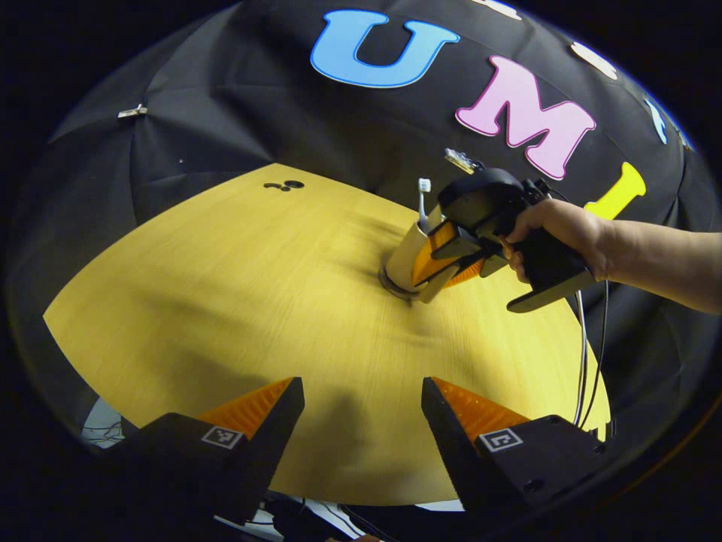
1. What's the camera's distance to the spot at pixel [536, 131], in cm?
The spot at pixel [536, 131] sits about 38.4 cm away.
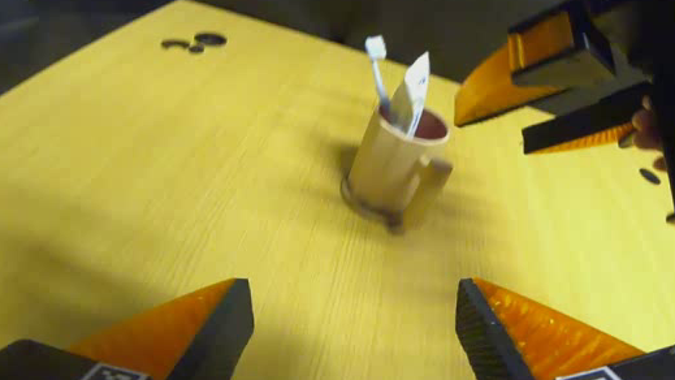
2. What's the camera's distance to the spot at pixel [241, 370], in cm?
The spot at pixel [241, 370] sits about 25.8 cm away.
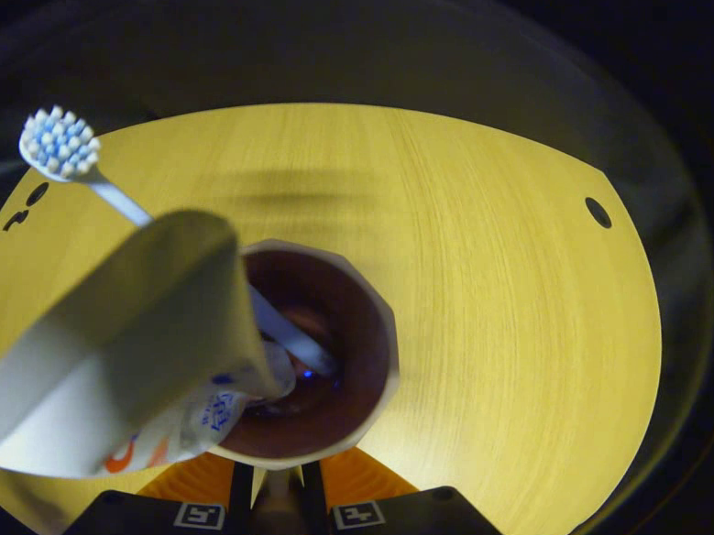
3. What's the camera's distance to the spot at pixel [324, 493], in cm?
The spot at pixel [324, 493] sits about 6.6 cm away.
